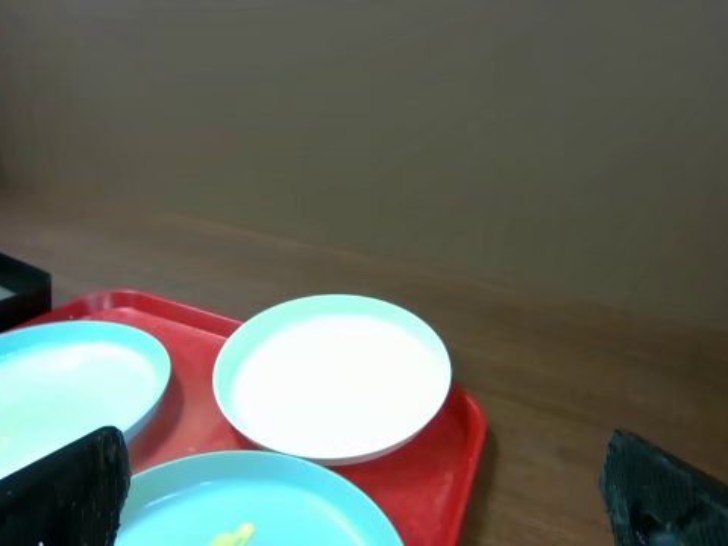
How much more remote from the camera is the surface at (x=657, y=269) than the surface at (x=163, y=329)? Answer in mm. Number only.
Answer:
81
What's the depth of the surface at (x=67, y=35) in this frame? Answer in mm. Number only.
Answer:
741
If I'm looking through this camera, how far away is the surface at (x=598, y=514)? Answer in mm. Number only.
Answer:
307
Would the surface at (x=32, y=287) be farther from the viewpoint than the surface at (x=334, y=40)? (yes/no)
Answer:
No.
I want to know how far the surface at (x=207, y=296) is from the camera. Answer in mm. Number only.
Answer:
541
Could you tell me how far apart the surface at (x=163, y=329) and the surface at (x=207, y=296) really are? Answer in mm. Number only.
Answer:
80
